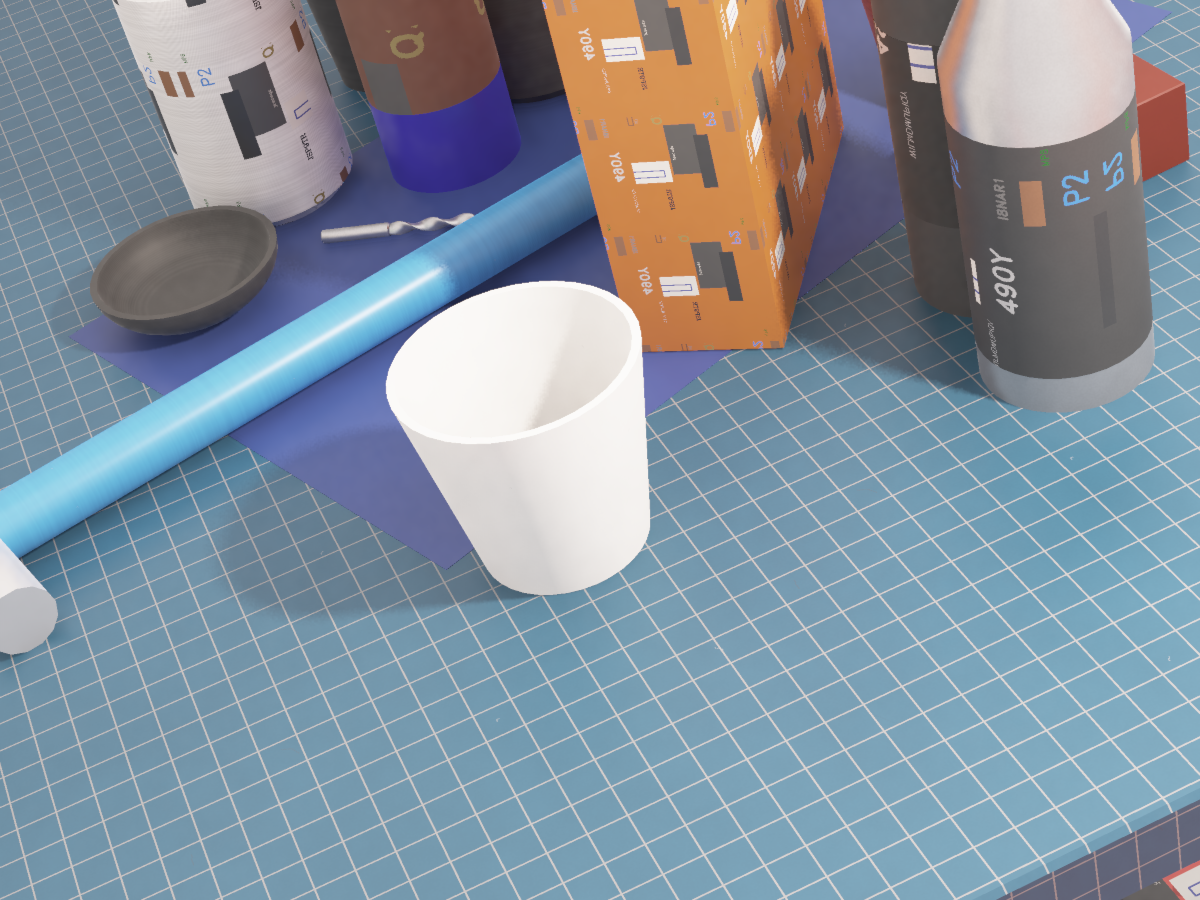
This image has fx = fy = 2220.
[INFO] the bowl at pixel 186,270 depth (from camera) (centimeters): 95.5
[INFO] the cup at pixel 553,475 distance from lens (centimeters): 70.5
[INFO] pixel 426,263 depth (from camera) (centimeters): 88.1
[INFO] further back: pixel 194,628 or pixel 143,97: pixel 143,97
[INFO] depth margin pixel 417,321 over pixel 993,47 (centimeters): 20.6
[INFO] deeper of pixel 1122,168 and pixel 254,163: pixel 254,163
